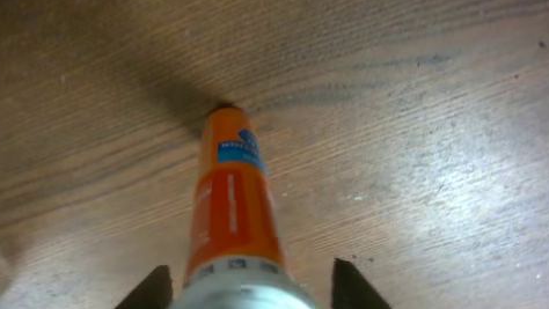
distance camera to point x=310, y=117 ... 20.2 cm
depth reading for the orange tube at pixel x=235, y=201 ... 10.9 cm
depth order point x=459, y=97 vs point x=449, y=293 - farther ... point x=449, y=293
true distance point x=395, y=266 to the orange tube at pixel x=235, y=201 ... 17.1 cm
depth at point x=35, y=308 ... 23.6 cm
distance from camera to point x=395, y=266 ... 24.5 cm
Euclidean distance point x=459, y=97 to point x=310, y=117 ... 7.8 cm
distance camera to point x=436, y=293 ... 25.6 cm
